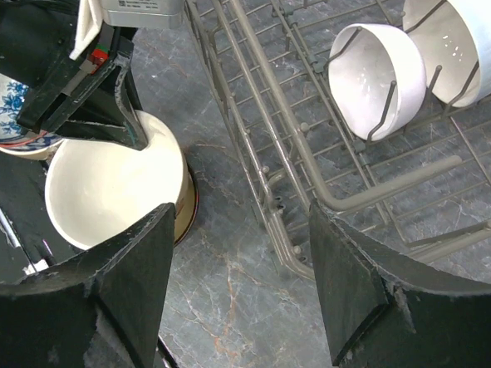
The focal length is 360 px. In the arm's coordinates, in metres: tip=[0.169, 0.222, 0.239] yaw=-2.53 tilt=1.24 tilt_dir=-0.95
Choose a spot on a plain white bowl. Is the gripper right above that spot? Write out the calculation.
Plain white bowl: at (380, 60)
Going straight down, the gripper lands at: (251, 265)
Error right in the image ~ 0.125 m
Error up in the image ~ 0.178 m
Image right, in the arm's axes = (cos(yaw), sin(yaw)) = (cos(-2.53), sin(-2.53)) = (-0.819, -0.574)
Image up, in the arm's axes = (-sin(yaw), cos(yaw)) = (0.574, -0.819)
Move = error right * image right + error up * image up = 0.125 * (-0.819, -0.574) + 0.178 * (0.574, -0.819) = (0.000, -0.218) m
Target = tip + move = (0.169, 0.222) + (0.000, -0.218) = (0.169, 0.004) m
Distance to move = sqrt(0.000**2 + (-0.218)**2) = 0.218 m
Lined up (within 0.02 m)? 0.218 >= 0.02, so no
